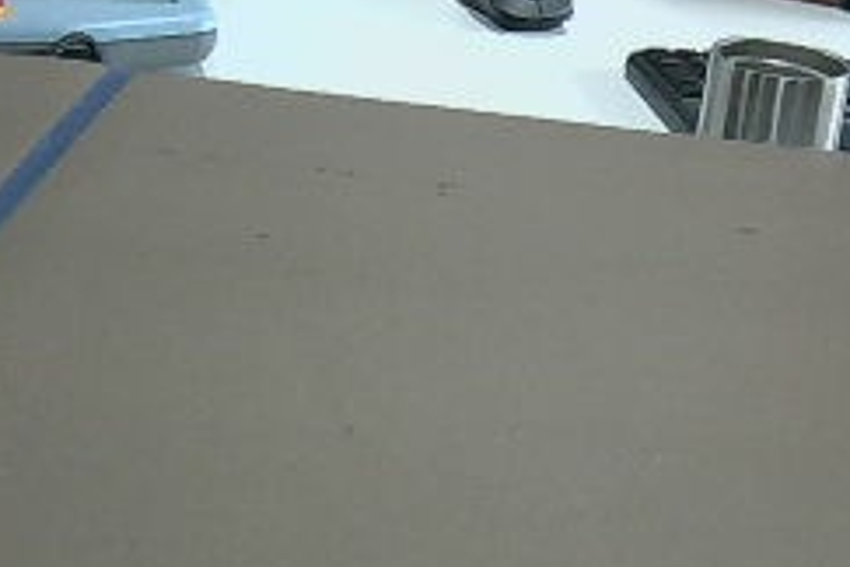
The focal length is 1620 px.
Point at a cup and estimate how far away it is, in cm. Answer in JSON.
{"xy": [767, 89], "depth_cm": 64.2}
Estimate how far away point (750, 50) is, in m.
0.665
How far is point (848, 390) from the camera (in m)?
0.437
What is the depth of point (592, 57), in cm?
103.8
